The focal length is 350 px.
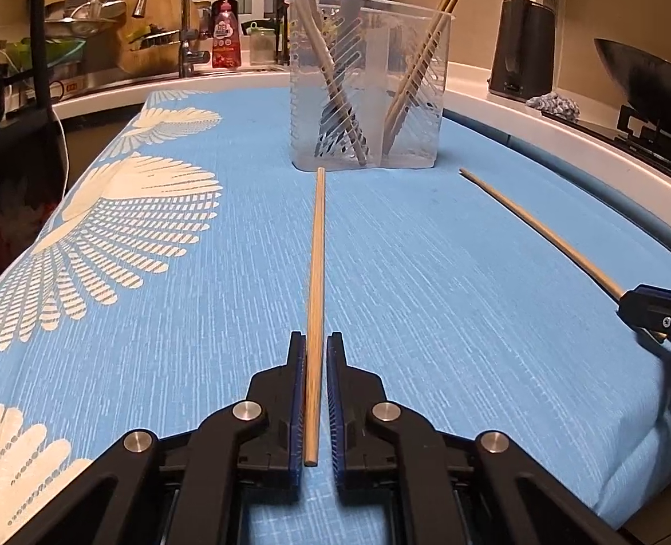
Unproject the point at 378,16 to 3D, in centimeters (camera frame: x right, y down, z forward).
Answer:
(3.8, -20.7, 23.1)

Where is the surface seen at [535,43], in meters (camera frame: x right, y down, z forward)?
(0.430, -0.470, 0.533)

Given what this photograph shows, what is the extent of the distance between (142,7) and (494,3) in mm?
1045

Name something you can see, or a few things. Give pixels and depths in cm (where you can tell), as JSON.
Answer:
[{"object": "blue cloth", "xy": [460, 283], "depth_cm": 17.3}, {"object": "clear holder", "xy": [368, 83]}]

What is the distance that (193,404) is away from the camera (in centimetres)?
10.8

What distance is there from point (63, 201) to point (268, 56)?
1078mm

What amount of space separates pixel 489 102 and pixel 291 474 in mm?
559

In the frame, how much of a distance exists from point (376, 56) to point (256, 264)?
8.10 inches

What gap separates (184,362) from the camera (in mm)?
122

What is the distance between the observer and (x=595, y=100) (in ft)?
2.372

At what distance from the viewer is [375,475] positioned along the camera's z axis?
65 millimetres

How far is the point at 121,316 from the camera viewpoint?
137mm

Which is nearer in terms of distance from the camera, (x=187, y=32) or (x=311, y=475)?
(x=311, y=475)

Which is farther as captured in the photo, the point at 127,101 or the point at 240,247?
the point at 127,101

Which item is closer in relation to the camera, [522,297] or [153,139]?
[522,297]

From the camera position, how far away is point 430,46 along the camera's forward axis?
0.848 feet

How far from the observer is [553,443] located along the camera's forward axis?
0.097 metres

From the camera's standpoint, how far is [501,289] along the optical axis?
0.170 meters
